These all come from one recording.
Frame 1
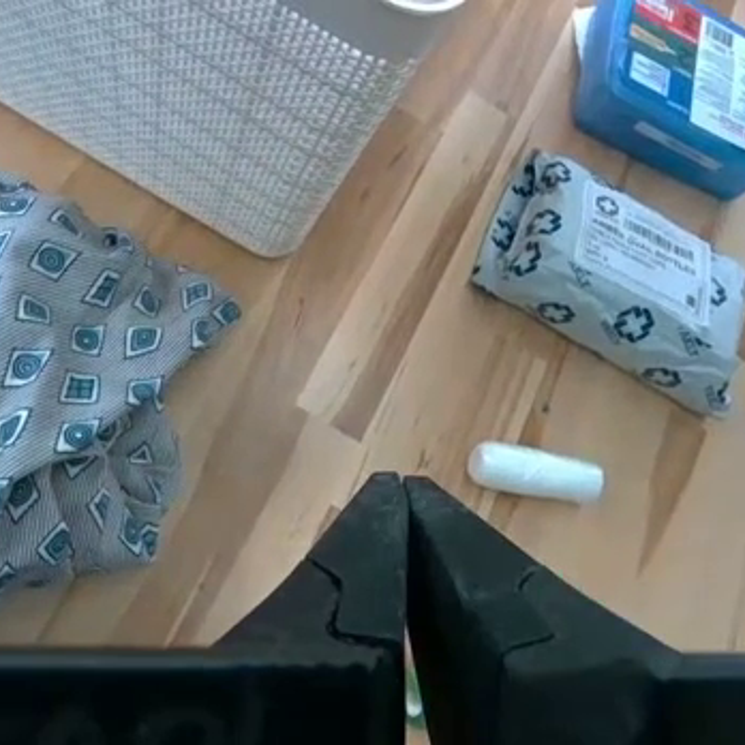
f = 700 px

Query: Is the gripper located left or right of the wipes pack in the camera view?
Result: left
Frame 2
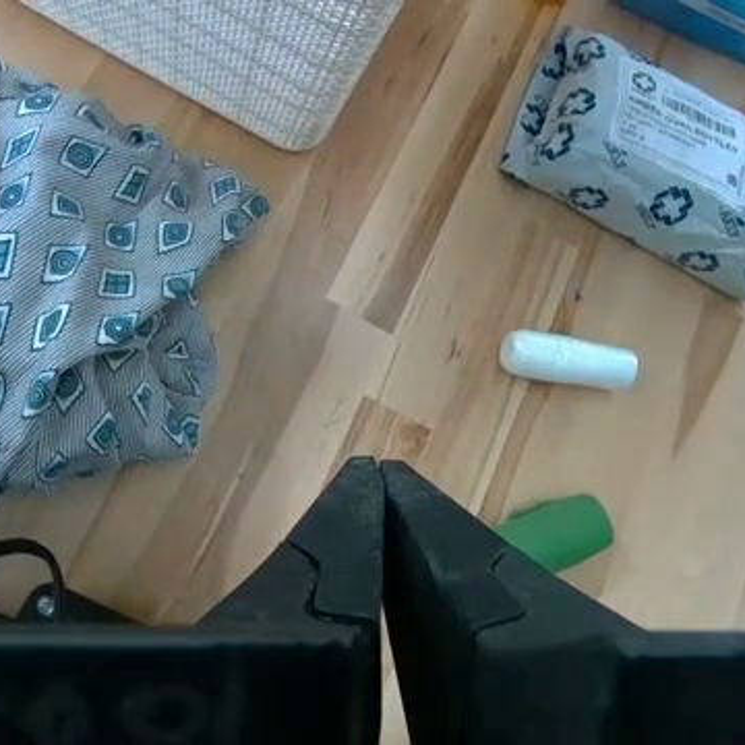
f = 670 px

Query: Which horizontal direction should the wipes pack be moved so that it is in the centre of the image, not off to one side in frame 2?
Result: left
